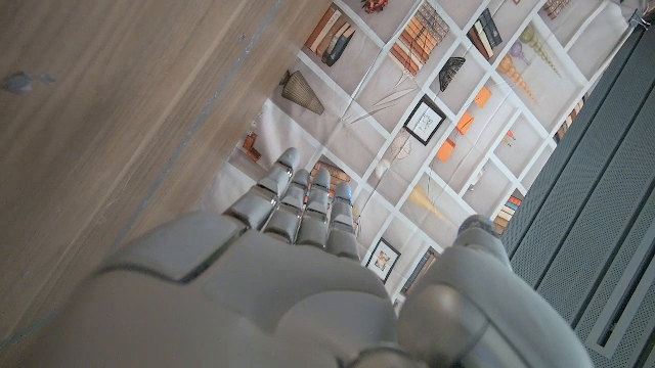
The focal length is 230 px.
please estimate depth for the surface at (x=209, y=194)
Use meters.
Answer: 0.599 meters
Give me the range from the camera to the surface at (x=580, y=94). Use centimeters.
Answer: 77.7 centimeters
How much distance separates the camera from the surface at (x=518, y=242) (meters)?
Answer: 1.433 meters
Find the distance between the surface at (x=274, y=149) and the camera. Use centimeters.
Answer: 62.0 centimeters
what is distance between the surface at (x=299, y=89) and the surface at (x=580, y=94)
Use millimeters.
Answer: 952 millimeters
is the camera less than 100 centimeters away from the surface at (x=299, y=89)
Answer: yes
